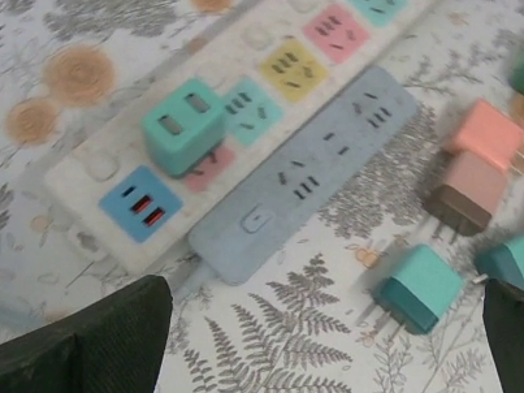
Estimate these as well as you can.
1. To slide the teal plug toward the grey-blue power strip located at (306,171), which way do I push it, left or right, from the camera's view?
Right
2. To slide the white socket strip located at (299,27) toward the teal plug, which way do I push it, left or right, from the camera's view?
Left
3. If the image is revealed gradually from the bottom up, which of the white socket strip located at (299,27) or the teal plug appears first?
The teal plug
